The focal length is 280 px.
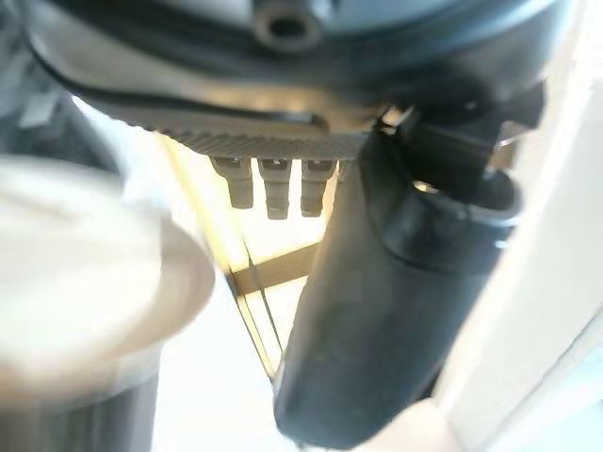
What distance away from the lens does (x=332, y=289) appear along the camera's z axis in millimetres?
59

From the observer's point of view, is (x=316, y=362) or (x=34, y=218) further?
(x=34, y=218)

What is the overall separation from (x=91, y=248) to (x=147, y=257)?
0.131ft

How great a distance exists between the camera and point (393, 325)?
0.187ft

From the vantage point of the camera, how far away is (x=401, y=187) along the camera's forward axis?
0.048 metres

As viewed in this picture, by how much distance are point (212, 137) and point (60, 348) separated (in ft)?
0.547

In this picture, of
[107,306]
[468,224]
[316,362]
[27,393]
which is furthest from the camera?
[107,306]

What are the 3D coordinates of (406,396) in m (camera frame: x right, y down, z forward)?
(0.022, 0.037, 0.067)

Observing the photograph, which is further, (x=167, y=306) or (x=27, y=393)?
(x=167, y=306)

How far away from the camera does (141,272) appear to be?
231 mm

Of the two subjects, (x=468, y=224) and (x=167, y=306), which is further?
(x=167, y=306)

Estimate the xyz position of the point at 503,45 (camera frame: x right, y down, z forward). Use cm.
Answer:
(2.8, -2.9, 4.3)

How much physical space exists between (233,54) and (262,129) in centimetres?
1.8

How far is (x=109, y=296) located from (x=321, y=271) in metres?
0.206

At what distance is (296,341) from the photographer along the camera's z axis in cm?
6.9

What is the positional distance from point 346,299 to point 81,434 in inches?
7.70

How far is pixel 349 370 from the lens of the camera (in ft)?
0.214

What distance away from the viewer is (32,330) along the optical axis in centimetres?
16.0

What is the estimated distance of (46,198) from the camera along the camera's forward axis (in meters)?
0.233

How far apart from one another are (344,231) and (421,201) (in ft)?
0.049

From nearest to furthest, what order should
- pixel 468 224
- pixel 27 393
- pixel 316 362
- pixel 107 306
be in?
pixel 468 224 < pixel 316 362 < pixel 27 393 < pixel 107 306

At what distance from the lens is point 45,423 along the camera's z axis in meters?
0.150

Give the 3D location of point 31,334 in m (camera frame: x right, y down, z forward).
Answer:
(-0.154, 0.052, 0.158)
